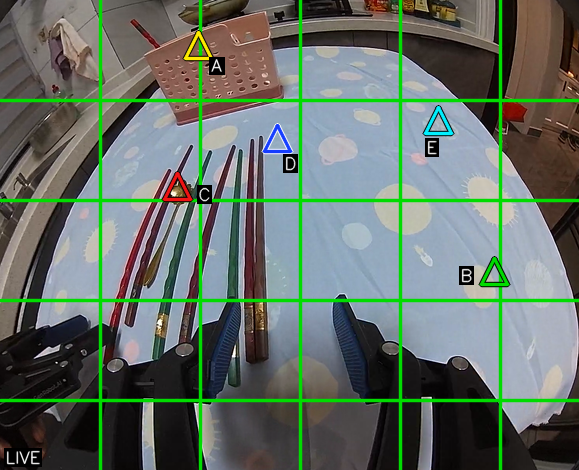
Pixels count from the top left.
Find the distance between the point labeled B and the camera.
About 6 in.

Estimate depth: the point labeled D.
About 11 in.

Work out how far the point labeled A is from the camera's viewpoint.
About 9 in.

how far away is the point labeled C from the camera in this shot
About 9 in.

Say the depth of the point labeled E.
About 10 in.

